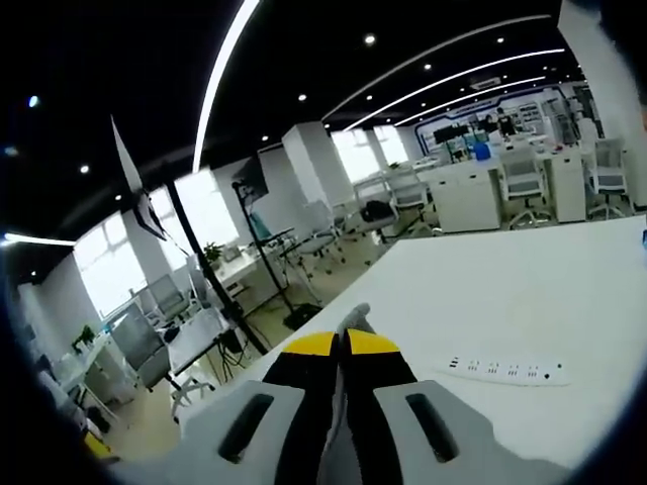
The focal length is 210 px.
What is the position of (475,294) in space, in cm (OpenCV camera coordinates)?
(37.2, 15.6, 46.1)

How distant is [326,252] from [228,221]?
7.334 ft

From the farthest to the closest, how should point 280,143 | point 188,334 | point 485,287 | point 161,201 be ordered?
1. point 280,143
2. point 161,201
3. point 188,334
4. point 485,287

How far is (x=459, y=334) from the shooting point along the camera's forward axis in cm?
37.5

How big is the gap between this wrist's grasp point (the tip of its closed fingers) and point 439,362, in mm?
352

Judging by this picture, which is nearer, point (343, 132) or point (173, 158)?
point (173, 158)

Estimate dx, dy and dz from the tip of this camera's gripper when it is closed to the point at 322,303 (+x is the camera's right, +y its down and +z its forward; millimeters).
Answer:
(-140, 687, 2121)

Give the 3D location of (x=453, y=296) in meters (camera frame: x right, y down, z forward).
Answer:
(0.323, 0.166, 0.502)

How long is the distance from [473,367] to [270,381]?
40.9 cm

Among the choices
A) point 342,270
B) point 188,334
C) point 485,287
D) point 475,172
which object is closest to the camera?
point 485,287

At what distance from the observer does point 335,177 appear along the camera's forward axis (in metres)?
4.44

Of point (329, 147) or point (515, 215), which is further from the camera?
point (329, 147)

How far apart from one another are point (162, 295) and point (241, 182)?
229.9 cm

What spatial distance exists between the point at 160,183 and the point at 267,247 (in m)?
3.22

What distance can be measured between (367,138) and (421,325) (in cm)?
587.2

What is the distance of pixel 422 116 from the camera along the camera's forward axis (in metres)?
5.19

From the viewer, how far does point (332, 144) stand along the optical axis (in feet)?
14.77

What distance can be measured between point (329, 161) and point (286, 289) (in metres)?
2.81

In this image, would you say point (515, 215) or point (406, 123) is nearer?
point (515, 215)

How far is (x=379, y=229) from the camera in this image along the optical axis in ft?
8.54

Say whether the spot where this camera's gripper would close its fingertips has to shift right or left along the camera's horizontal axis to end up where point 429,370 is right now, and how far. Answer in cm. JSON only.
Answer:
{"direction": "right", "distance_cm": 17.5}

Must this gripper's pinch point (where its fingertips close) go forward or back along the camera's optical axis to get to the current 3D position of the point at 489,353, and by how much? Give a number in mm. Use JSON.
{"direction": "forward", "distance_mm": 159}

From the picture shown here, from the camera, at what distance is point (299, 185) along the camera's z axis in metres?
5.11

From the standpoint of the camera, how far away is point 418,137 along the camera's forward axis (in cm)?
537.4

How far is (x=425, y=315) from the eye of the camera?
0.49 meters

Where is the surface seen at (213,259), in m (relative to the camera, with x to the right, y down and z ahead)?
(-1.684, 0.328, 2.622)

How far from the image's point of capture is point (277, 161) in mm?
4870
